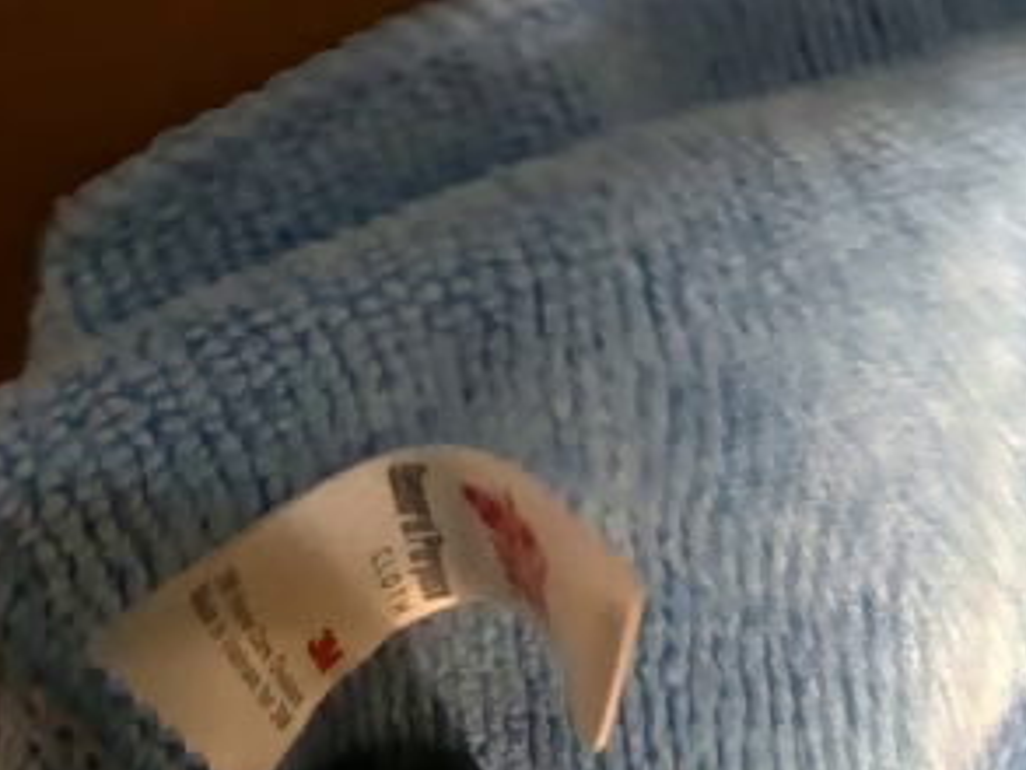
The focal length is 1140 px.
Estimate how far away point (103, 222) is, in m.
0.086
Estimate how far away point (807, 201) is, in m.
0.108
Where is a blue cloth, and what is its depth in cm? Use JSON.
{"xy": [908, 215], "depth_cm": 11.3}
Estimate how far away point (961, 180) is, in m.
0.116
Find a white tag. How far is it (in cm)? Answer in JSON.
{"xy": [425, 530], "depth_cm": 9.8}
